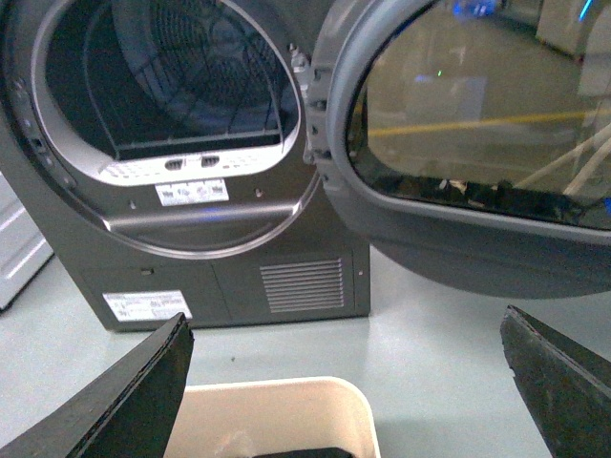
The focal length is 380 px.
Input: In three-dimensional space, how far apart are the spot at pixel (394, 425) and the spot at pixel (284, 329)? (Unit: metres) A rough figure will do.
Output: Around 0.29 metres.
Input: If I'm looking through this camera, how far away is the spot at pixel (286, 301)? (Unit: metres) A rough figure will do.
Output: 0.78 metres from the camera.
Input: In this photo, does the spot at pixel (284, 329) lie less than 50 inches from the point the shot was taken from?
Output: Yes.
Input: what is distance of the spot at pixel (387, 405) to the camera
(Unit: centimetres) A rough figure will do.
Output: 65 centimetres or so.
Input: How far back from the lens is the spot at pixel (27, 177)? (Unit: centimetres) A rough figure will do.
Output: Maybe 62 centimetres.
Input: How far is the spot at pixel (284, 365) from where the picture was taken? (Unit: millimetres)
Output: 739 millimetres or so.
